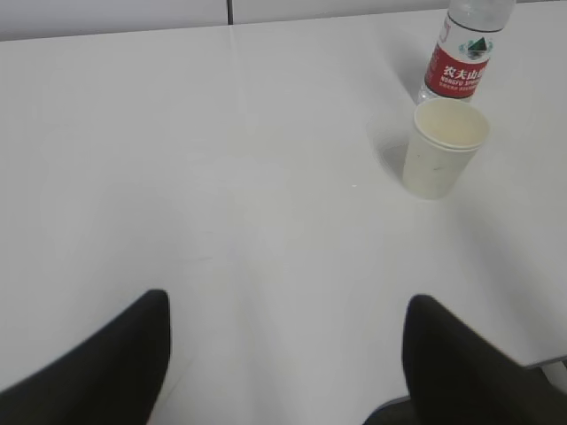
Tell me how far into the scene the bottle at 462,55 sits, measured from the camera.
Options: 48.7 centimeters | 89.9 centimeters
48.7 centimeters
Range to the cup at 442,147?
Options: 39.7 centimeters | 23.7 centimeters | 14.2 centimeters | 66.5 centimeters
39.7 centimeters
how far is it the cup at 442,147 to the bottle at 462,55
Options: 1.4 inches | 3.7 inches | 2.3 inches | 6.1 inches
6.1 inches
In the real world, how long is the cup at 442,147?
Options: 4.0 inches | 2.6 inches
4.0 inches
